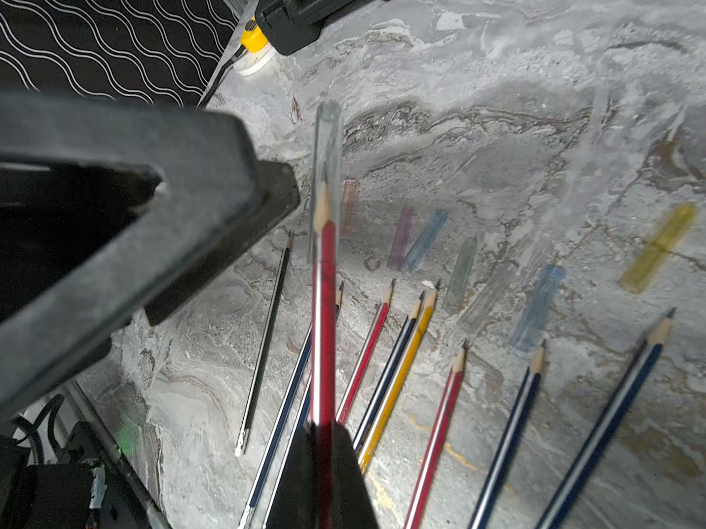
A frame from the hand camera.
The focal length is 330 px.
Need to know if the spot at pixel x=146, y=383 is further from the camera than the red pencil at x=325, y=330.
Yes
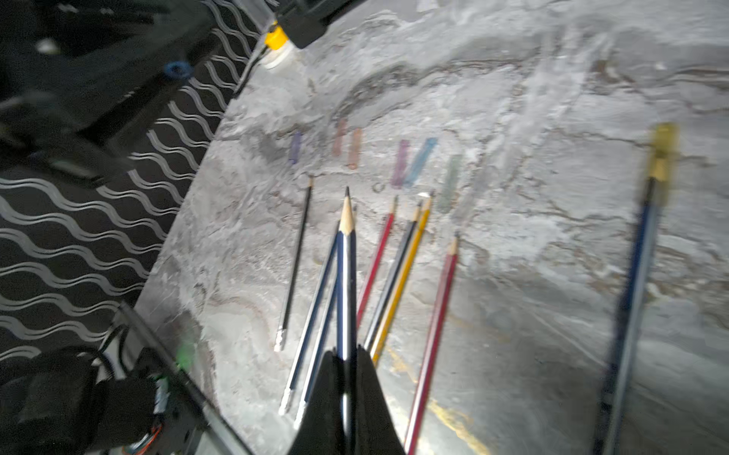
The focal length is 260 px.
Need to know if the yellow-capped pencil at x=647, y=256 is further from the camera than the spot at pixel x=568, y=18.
No
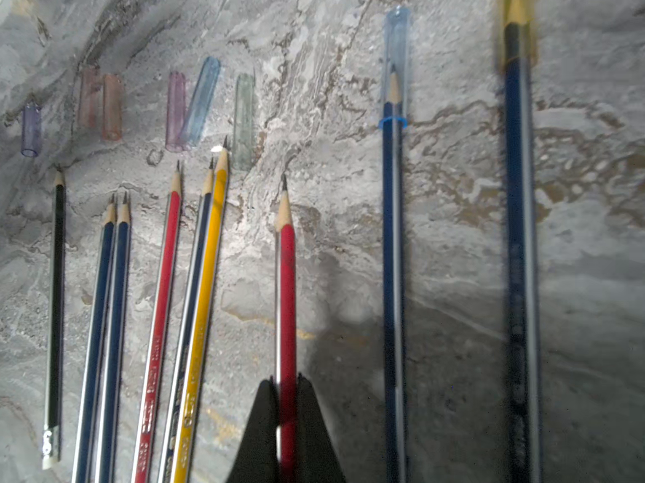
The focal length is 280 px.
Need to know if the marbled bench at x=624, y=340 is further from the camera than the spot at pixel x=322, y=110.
No
